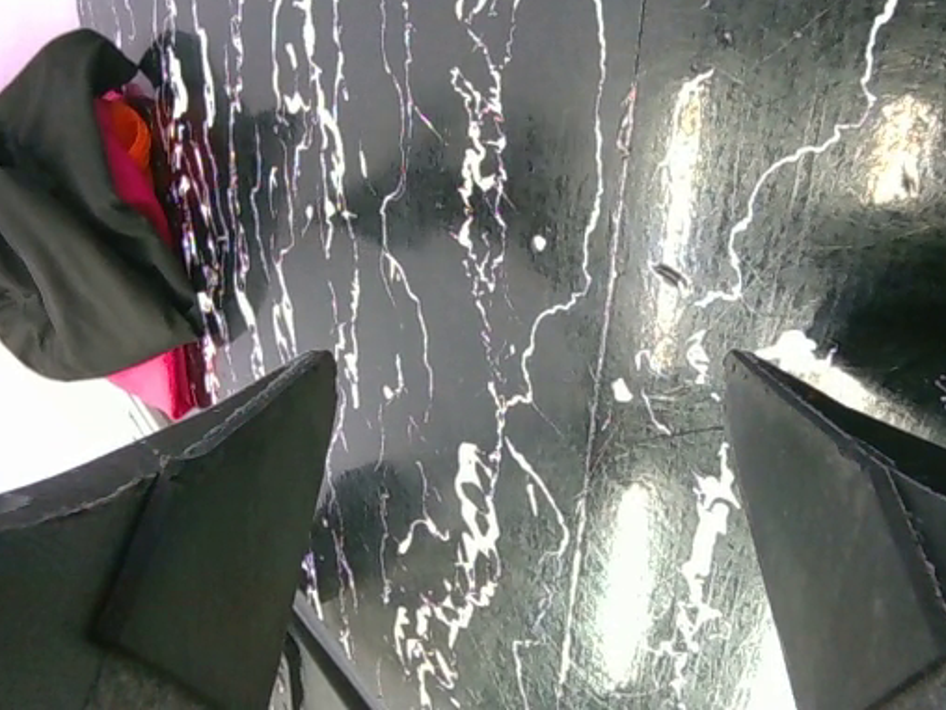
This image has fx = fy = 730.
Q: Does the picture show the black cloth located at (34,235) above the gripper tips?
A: Yes.
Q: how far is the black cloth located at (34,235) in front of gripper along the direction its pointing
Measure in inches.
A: Around 9.2 inches to go.
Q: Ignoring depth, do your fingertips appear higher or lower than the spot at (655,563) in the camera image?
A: The fingertips are higher in the camera image.
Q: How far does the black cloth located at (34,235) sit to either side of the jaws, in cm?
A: My estimate is 31.6 centimeters left.
